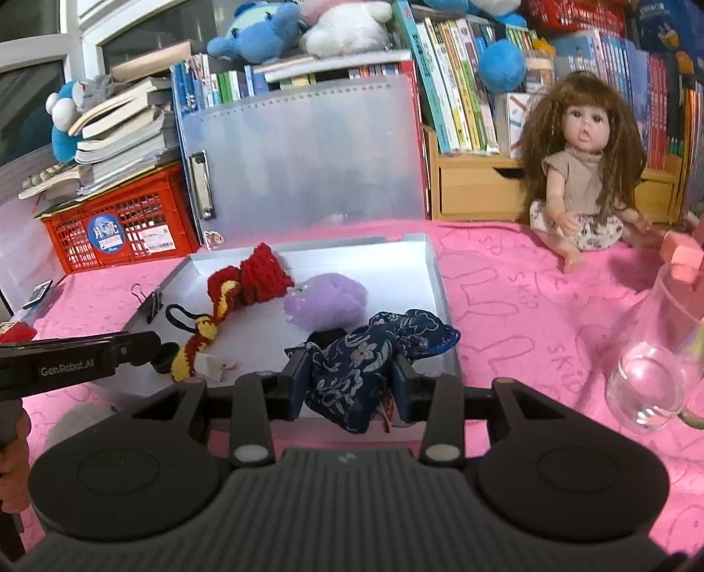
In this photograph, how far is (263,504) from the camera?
0.138ft

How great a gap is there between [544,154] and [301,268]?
345 millimetres

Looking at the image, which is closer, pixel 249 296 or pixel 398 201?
pixel 249 296

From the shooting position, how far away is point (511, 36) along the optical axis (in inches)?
13.50

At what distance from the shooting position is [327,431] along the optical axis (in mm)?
170

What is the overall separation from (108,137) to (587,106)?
676mm

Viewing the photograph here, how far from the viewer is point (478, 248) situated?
1.228 feet

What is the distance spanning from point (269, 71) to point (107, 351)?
421 millimetres

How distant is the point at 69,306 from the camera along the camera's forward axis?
1.296 feet

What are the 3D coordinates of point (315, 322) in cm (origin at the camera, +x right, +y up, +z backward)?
(-2.7, -3.4, -26.5)

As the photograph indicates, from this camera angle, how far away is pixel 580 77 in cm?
28.0

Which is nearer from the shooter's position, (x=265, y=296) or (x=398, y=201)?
(x=265, y=296)

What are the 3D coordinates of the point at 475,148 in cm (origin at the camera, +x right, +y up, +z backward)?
(20.1, 20.9, -46.3)

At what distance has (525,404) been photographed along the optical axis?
0.07 meters

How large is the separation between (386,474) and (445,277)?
303mm

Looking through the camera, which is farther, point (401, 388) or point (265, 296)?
point (265, 296)

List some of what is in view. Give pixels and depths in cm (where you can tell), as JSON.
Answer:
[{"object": "dark blue floral cloth", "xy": [365, 365], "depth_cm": 12.5}, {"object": "glass", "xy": [656, 352]}, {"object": "doll", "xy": [585, 176], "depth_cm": 31.9}]

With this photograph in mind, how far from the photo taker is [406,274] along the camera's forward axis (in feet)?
1.12
